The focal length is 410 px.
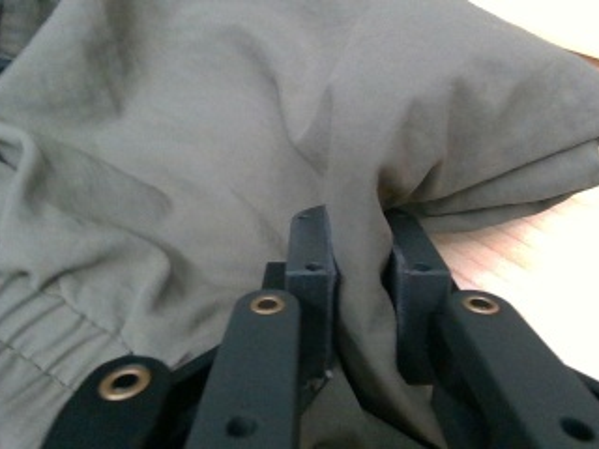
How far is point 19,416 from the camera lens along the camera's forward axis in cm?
9.6

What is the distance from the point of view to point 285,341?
6.0 cm

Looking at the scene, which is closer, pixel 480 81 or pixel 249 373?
pixel 249 373

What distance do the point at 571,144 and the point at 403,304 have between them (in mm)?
54

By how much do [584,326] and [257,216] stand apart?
9.0 centimetres

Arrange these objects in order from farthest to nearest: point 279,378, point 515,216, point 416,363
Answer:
point 515,216
point 416,363
point 279,378

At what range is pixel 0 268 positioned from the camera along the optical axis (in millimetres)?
112

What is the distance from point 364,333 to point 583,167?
2.45 inches

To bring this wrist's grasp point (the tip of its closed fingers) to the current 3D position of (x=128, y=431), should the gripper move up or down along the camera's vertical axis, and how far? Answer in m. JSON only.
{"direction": "down", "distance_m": 0.018}

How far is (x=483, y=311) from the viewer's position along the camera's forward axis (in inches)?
2.59

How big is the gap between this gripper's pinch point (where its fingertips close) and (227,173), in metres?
0.038

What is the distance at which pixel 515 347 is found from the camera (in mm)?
57

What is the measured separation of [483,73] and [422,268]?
0.142 feet

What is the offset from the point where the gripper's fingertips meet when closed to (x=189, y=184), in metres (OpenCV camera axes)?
(-0.043, -0.018, 0.004)

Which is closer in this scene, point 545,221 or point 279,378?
point 279,378

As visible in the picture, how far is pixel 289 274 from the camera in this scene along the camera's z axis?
0.073 m

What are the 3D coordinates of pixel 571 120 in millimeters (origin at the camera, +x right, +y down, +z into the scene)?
(59, -22, 86)

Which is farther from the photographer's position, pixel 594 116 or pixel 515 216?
pixel 515 216

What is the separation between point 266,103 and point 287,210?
0.113 feet

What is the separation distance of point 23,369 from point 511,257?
13.0cm

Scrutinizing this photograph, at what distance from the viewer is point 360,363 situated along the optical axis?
0.255ft

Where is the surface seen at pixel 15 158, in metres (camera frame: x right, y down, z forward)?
(-0.090, -0.021, 0.131)

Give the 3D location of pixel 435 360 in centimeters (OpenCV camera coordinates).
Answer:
(2.4, 2.4, 7.1)

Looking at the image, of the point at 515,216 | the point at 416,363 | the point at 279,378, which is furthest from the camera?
the point at 515,216

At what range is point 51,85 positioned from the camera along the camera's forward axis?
12.8 centimetres

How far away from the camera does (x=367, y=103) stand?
0.279 ft

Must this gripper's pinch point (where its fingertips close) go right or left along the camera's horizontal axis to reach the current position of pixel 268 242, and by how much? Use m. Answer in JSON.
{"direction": "left", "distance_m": 0.020}
